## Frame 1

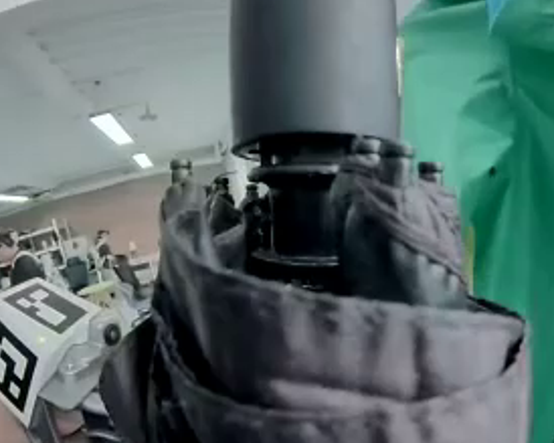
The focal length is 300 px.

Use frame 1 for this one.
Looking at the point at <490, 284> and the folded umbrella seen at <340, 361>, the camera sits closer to the folded umbrella seen at <340, 361>.
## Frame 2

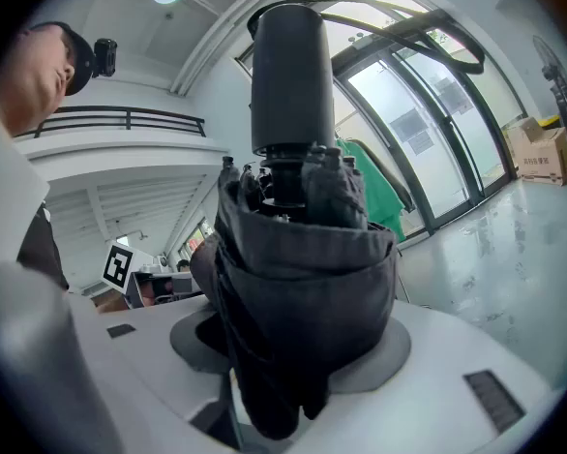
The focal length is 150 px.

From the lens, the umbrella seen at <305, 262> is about 5 centimetres away.
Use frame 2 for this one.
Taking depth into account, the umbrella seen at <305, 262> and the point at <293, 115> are 7 centimetres apart.
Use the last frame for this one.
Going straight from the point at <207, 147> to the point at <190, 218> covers 215 centimetres.
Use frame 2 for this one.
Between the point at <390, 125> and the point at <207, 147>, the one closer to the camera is the point at <390, 125>.
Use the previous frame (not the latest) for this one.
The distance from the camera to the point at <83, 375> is 18 centimetres.
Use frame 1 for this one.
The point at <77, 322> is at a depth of 20 centimetres.
